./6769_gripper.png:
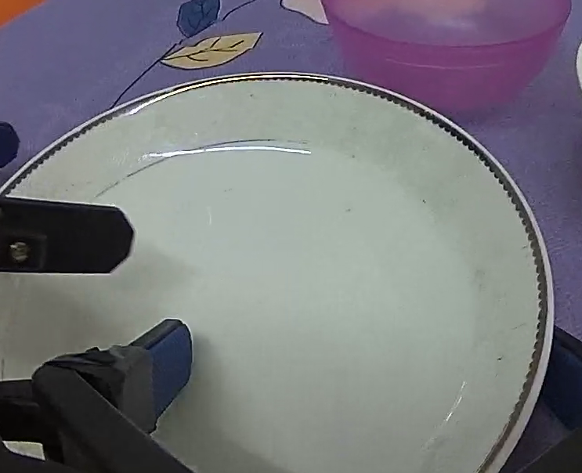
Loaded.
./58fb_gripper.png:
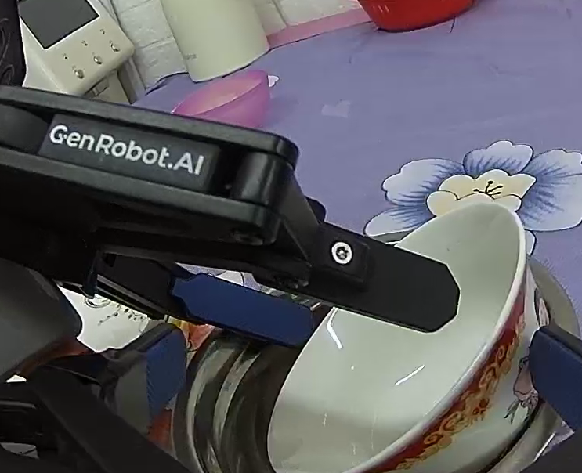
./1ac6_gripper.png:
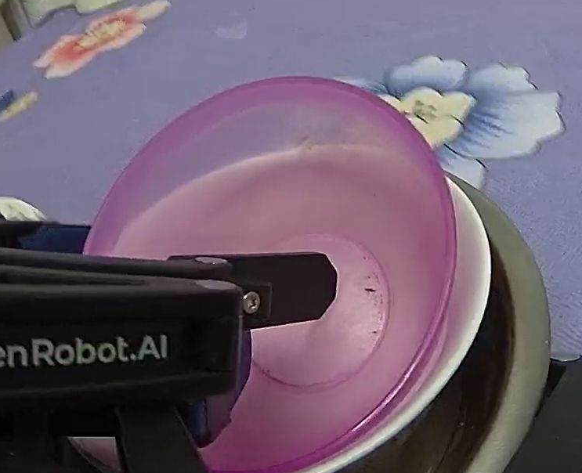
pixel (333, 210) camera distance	14.4 cm
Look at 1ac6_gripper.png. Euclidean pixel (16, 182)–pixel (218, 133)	28.3 cm
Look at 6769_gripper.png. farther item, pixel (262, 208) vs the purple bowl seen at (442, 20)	the purple bowl seen at (442, 20)
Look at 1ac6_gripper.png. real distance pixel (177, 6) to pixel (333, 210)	50.2 cm
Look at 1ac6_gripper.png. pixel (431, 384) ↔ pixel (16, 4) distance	98.0 cm
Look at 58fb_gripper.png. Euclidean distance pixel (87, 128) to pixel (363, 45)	62.9 cm
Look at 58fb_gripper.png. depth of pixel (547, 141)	34.2 cm
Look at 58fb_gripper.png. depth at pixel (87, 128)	10.9 cm
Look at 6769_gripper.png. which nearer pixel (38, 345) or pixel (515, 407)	pixel (515, 407)
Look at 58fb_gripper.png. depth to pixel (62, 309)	16.4 cm
